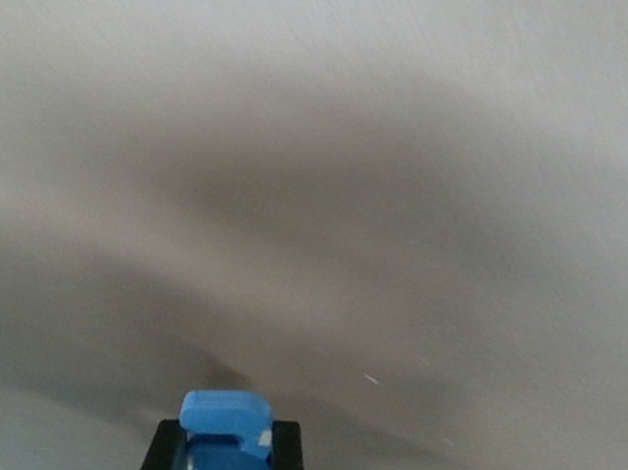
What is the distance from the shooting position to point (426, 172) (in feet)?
0.504

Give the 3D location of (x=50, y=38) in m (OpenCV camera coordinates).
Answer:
(-0.065, -0.049, 0.138)

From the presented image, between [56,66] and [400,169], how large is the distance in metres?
0.092

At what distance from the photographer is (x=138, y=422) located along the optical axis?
0.579ft

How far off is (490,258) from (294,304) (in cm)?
5.5

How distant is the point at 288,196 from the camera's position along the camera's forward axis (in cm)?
15.4

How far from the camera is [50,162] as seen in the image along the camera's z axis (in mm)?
148

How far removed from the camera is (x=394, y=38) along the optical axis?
0.142 meters

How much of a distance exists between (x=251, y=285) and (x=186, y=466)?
51mm

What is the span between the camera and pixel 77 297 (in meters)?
0.162

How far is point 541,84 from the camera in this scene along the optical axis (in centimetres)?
14.7

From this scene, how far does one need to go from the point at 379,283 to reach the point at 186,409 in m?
0.062

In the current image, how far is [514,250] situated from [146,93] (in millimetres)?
106

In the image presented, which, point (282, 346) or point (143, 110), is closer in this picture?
point (143, 110)

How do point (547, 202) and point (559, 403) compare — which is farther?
point (559, 403)

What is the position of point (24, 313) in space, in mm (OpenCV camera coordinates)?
(-85, 23, 163)

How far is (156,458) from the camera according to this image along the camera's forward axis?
136 mm

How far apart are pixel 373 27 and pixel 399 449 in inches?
4.90

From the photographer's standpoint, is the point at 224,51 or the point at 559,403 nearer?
the point at 224,51

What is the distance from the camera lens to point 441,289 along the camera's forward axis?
0.541 ft

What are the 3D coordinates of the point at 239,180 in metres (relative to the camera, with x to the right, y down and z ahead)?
(-0.020, -0.014, 0.152)
